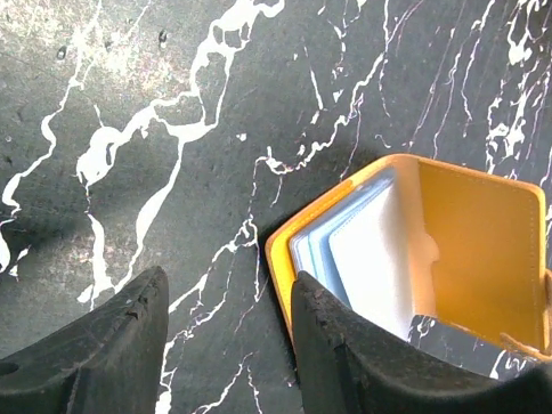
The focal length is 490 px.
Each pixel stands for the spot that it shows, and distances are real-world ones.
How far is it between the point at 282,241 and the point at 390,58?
0.100m

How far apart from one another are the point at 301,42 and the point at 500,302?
14.7 cm

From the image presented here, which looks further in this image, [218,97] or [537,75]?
[537,75]

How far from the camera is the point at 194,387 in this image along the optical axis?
0.211 m

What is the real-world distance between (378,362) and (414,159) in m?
0.167

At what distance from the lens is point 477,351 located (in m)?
0.373

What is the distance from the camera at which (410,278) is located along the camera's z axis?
25.9 centimetres

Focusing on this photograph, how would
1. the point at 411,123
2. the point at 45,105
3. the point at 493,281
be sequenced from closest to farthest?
1. the point at 45,105
2. the point at 493,281
3. the point at 411,123

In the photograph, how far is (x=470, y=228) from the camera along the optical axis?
225 millimetres

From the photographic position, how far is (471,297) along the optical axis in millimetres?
244

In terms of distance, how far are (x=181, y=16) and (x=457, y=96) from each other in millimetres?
169

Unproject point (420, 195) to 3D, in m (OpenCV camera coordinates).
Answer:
(0.067, -0.005, 0.237)

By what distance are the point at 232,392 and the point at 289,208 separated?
9.0 centimetres

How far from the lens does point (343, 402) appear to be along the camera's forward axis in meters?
0.076

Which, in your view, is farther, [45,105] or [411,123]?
[411,123]

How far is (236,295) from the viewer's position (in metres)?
0.212

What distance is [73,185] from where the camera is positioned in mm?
157

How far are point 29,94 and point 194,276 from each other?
9.2 cm

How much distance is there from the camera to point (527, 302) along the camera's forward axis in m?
0.222

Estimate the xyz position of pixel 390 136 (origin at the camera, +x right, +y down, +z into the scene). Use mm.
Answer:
(56, -35, 249)

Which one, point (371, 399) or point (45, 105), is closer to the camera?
point (371, 399)

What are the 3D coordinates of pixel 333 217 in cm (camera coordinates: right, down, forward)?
(2.5, 0.5, 21.8)

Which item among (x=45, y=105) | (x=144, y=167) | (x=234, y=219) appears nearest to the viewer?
(x=45, y=105)
